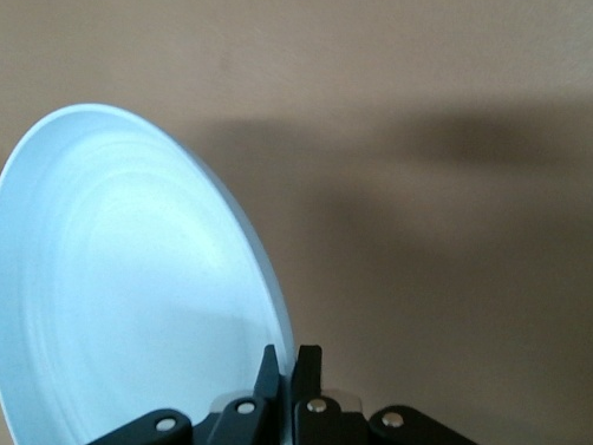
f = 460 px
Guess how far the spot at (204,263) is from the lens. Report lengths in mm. ~193 mm.
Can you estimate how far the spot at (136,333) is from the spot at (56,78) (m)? ~0.30 m.
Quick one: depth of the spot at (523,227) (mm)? ~224 mm.
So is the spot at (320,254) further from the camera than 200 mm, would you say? Yes.
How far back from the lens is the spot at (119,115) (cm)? ~16 cm.
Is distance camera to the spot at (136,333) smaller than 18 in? Yes.
